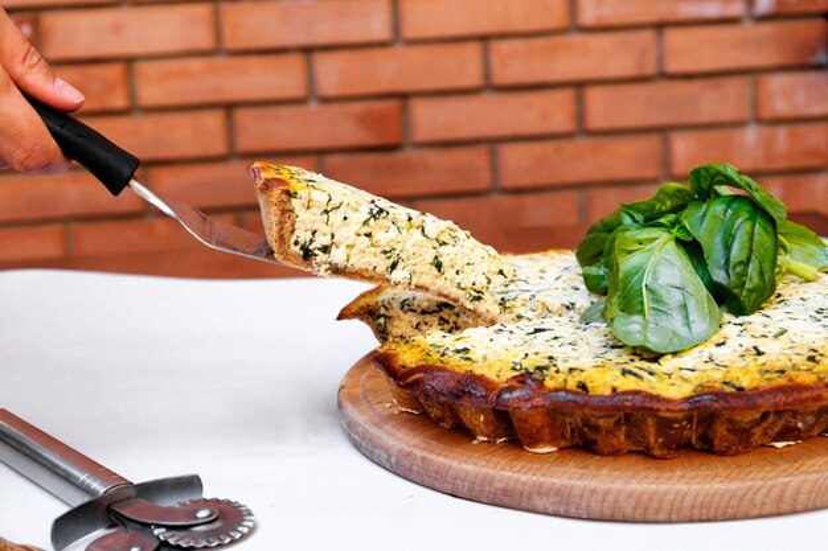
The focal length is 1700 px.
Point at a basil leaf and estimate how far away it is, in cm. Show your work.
Pixel: (658, 293)
Edge pixels: (624, 231), (685, 348)
Apparent size = sqrt((685 - 624)^2 + (348 - 231)^2) = 132 px
True size: about 5.4 cm
Depth = focal length * true size / apparent size = 1700 * 5.4 / 132 = 69.5 cm
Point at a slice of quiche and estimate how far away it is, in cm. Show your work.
Pixel: (374, 239)
Edge pixels: (258, 197), (501, 284)
Apparent size = sqrt((501 - 258)^2 + (284 - 197)^2) = 258 px
True size: about 11.6 cm
Depth = focal length * true size / apparent size = 1700 * 11.6 / 258 = 76.4 cm
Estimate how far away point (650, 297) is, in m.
0.703
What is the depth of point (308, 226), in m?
0.755
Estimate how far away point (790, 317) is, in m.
0.731
